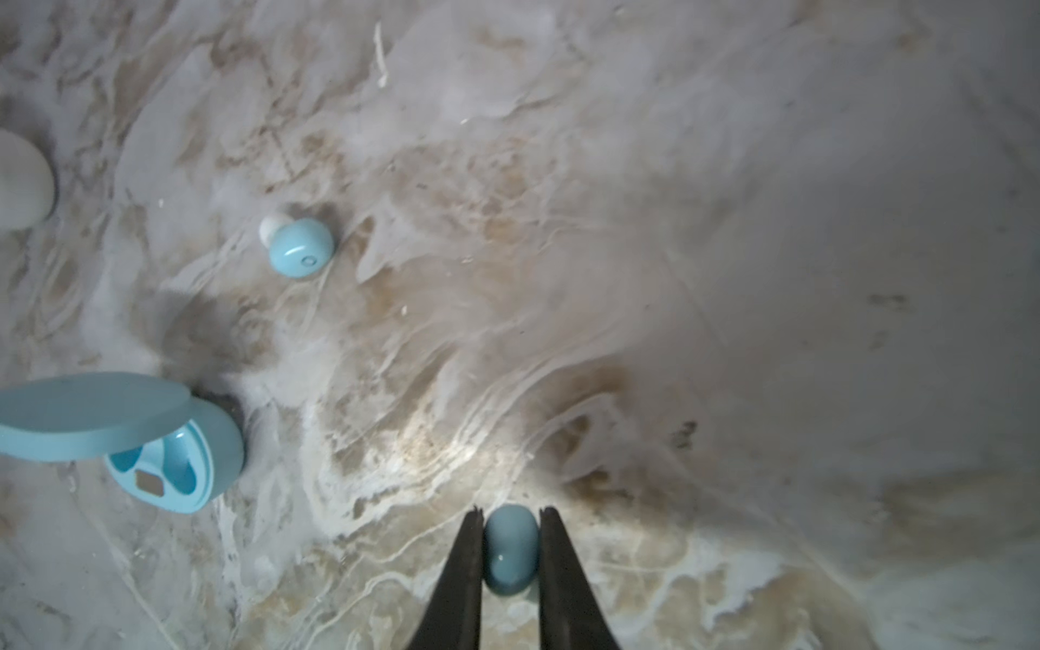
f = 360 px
In camera terms, the target is the light blue earbud @ [301, 247]: what left/right, up/down and forward/back move should the light blue charging case @ [106, 416] make to get there? Round it.
Right 2 in, up 2 in, forward 0 in.
The light blue earbud @ [301, 247] narrower than 0.4 in?
No.
